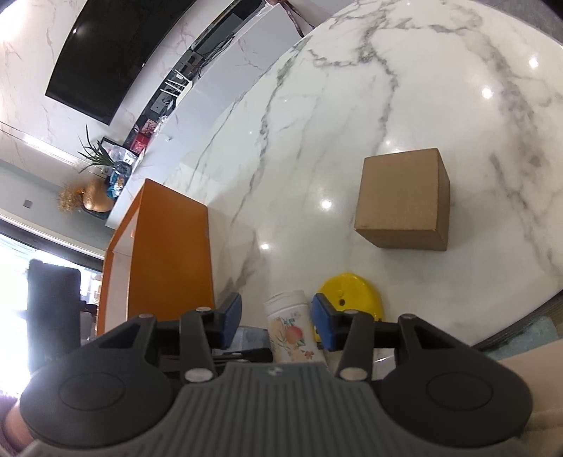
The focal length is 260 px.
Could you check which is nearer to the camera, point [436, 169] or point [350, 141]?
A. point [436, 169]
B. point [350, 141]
A. point [436, 169]
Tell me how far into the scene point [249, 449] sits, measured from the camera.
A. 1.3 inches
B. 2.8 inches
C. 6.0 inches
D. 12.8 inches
A. 1.3 inches
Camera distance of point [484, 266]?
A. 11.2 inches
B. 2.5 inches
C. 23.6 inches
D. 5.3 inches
D. 5.3 inches
